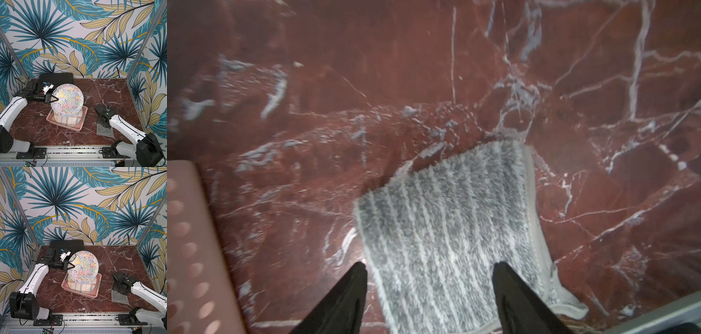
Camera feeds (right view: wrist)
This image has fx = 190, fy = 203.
In the pointing direction, the distance still to close between the jaws and the grey cloth seen at (444, 225) is 4.1 cm.
Relative to the end effector, the grey cloth seen at (444, 225) falls on the right.
